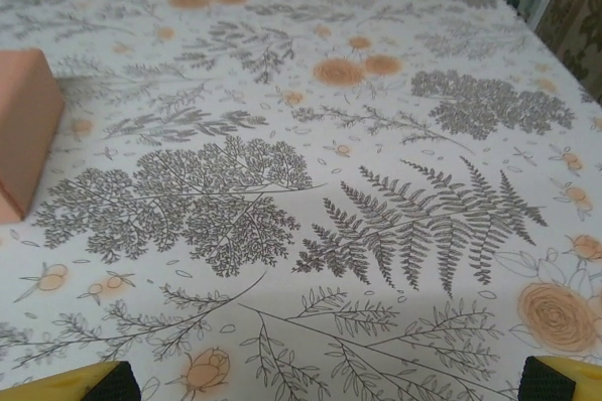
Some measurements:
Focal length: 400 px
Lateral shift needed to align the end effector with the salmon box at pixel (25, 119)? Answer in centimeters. 17.0 centimeters to the left
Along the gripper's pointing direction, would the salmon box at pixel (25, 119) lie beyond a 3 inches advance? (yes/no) yes
